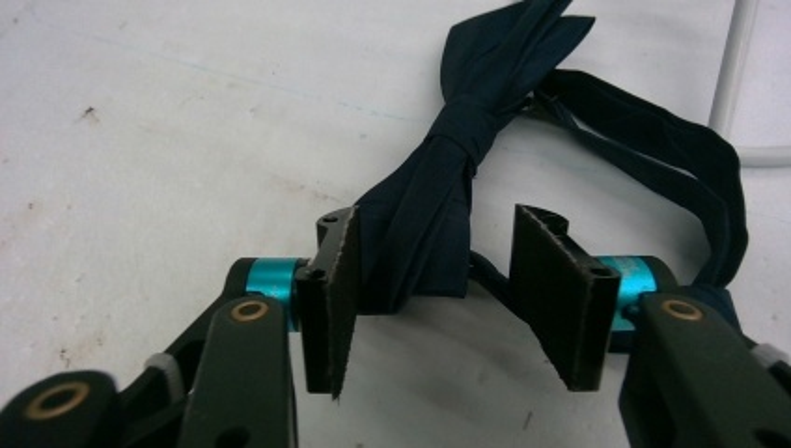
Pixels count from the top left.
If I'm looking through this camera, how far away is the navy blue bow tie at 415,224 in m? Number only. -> 0.108
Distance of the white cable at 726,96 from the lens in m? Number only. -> 0.126
